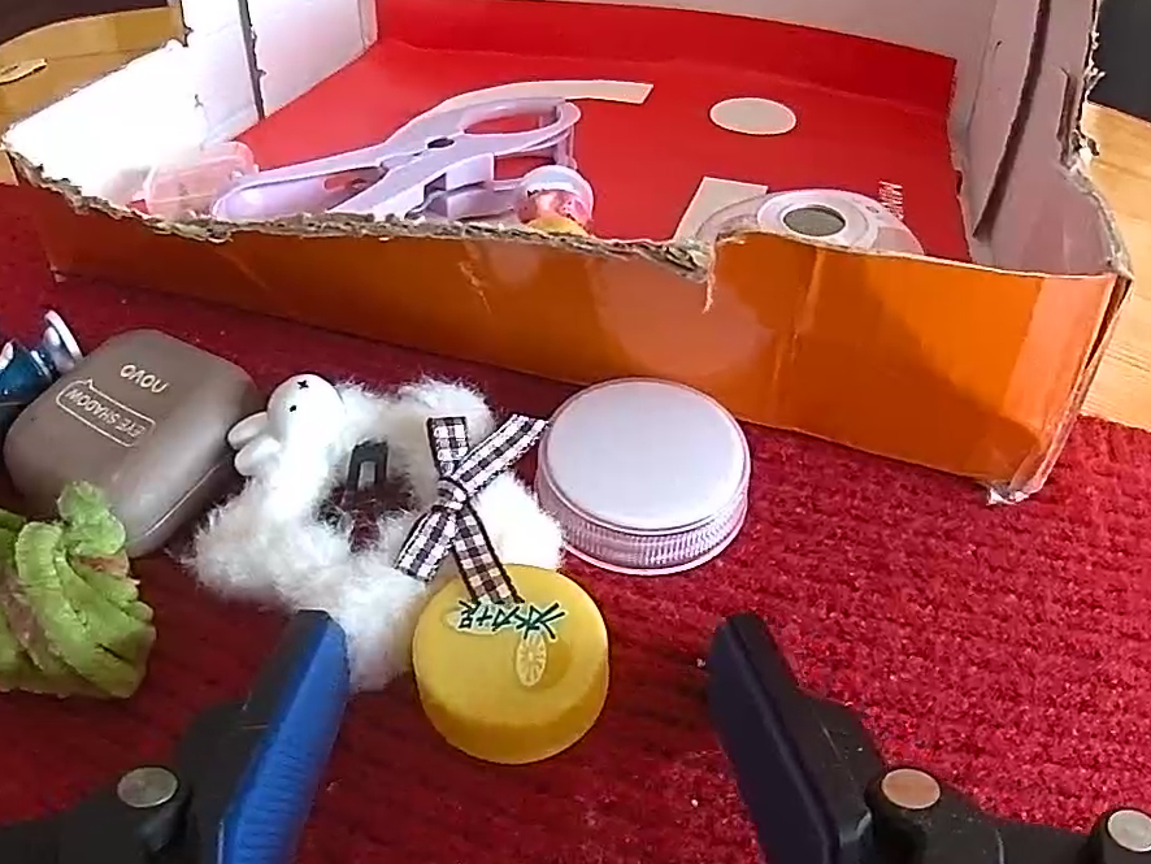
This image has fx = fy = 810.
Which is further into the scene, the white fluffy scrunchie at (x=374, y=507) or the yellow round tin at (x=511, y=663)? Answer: My answer is the white fluffy scrunchie.
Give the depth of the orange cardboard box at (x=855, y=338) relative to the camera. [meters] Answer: Roughly 0.125 meters.
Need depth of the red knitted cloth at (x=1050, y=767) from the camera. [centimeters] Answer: 10.2 centimeters from the camera.
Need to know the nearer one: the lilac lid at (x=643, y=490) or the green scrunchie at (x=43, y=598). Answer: The green scrunchie is the nearer one.
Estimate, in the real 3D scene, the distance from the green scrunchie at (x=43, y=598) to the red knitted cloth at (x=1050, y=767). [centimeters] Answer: Somewhere around 16.3 centimeters.
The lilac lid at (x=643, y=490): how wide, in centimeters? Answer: Close to 3.7 centimeters.
